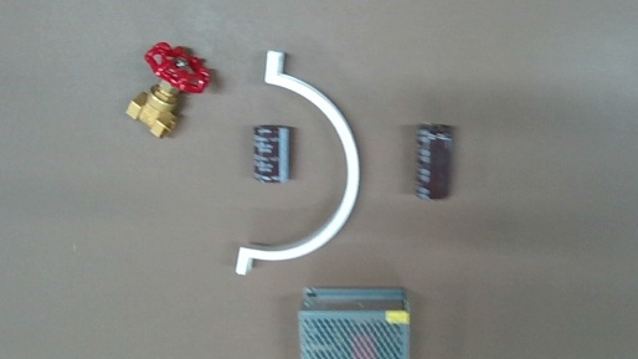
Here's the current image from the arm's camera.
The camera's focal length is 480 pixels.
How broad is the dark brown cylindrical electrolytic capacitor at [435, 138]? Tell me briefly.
About 29 millimetres.
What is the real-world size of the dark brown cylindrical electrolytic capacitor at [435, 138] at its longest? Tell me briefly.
I'd guess 62 millimetres.
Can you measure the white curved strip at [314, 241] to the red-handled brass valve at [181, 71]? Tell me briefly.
Estimated: 177 millimetres.
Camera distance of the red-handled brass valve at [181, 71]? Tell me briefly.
Approximately 376 millimetres.
